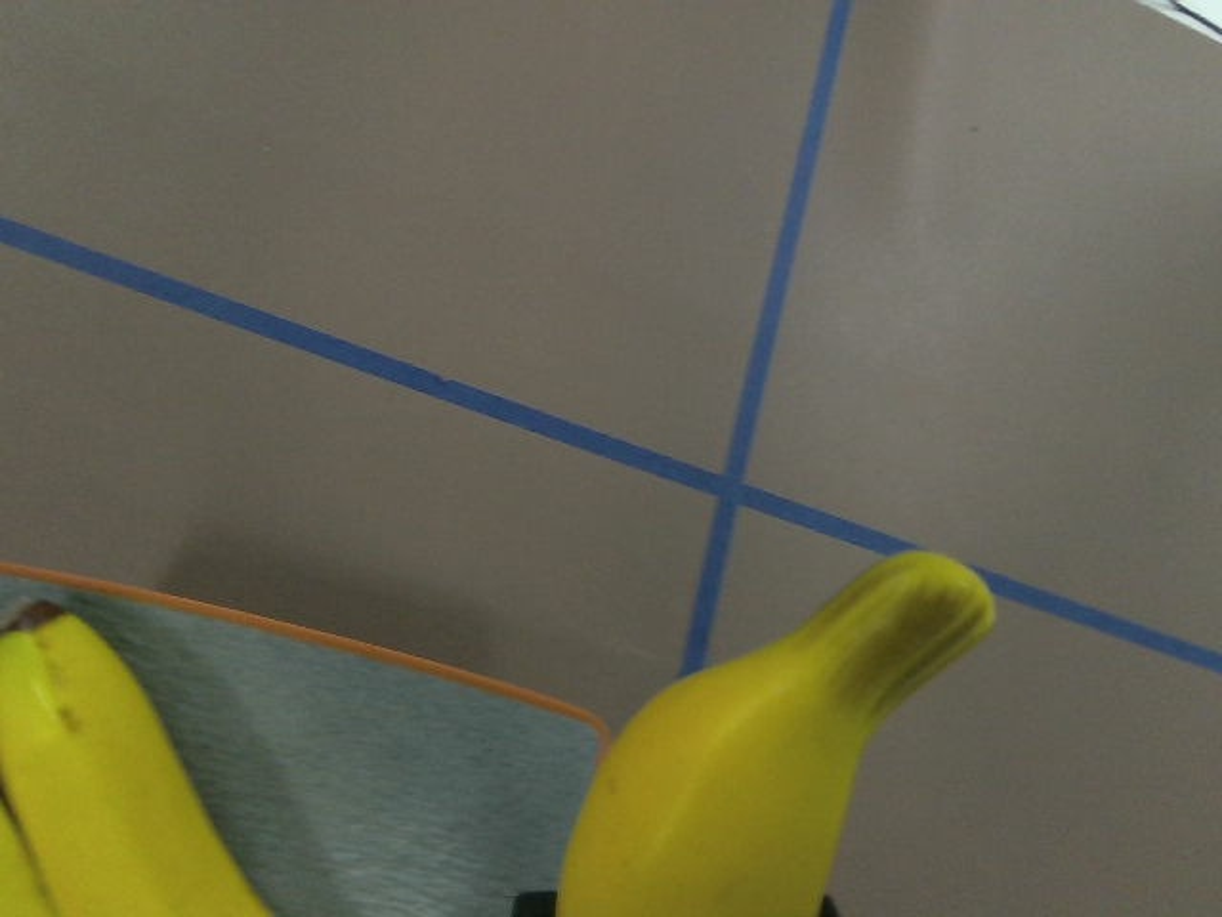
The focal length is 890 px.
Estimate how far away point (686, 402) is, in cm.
40.1
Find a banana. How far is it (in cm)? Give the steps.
Position in the image: (715, 807)
Edges: (672, 686), (849, 795)
Size in pixels = sqrt((849 - 672)^2 + (795 - 686)^2) = 208 px
Actual size ≈ 3.1 cm
Depth = focal length * actual size / size in pixels = 890 * 3.1 / 208 = 13.3 cm
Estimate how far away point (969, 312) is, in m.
0.45
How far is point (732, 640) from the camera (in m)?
0.38
